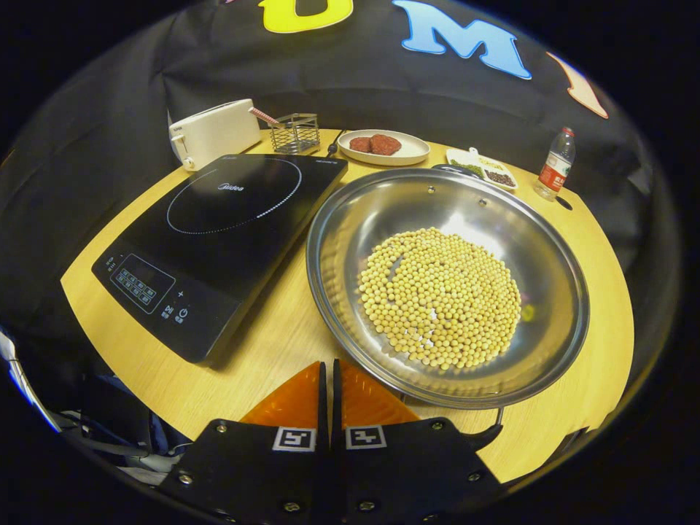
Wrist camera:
greater camera distance (point column 495, row 234, point column 485, row 405): Point column 495, row 234
real distance point column 499, row 363 to point column 470, row 337: 0.04 meters
closer to camera (point column 290, row 202 vs point column 499, row 363): Point column 499, row 363
measured depth of point column 131, row 246: 0.20 meters
which farther point column 297, row 253 vs point column 470, row 337: Point column 297, row 253
